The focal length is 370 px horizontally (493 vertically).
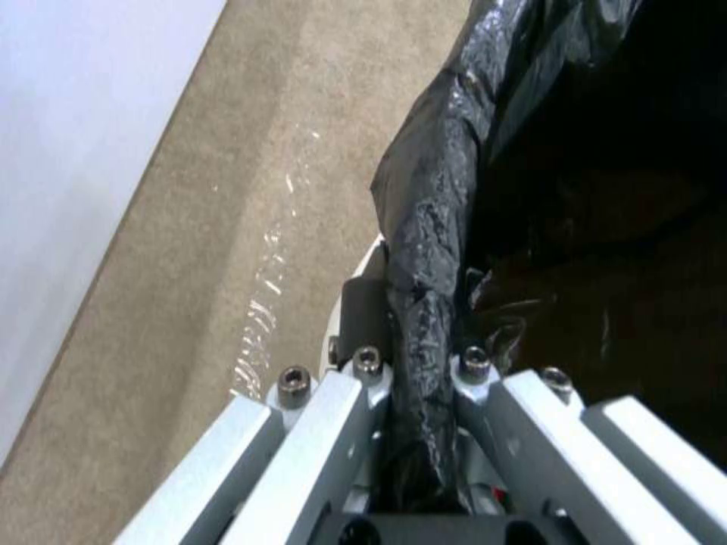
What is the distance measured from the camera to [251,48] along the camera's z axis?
657 mm

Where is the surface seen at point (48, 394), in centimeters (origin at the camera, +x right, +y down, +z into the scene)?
(-34.6, 10.1, 40.4)

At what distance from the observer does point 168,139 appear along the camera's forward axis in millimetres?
551

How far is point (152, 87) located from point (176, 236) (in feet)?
0.491

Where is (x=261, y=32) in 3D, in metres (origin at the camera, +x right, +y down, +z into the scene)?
(-0.185, -0.330, 0.676)

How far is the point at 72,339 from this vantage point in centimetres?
42.8

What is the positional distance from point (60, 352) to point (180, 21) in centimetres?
36.3

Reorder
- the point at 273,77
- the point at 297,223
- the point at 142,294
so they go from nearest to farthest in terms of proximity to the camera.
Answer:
the point at 142,294 → the point at 297,223 → the point at 273,77

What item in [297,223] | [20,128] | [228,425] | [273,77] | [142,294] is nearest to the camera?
[228,425]

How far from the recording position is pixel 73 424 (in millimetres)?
400

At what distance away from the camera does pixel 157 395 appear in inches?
16.83

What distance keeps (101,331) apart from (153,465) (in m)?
0.138

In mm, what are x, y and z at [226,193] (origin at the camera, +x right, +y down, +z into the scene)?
(-199, -87, 541)

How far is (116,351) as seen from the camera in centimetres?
43.4

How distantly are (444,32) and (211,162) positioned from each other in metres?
0.536

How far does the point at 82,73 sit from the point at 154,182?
0.171m

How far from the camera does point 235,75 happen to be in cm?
62.6

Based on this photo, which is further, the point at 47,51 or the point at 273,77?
the point at 273,77

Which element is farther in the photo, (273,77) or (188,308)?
(273,77)

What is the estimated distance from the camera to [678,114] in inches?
6.56

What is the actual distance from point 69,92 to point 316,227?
30.3 centimetres

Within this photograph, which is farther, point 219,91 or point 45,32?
point 219,91

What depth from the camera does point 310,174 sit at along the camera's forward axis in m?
0.585
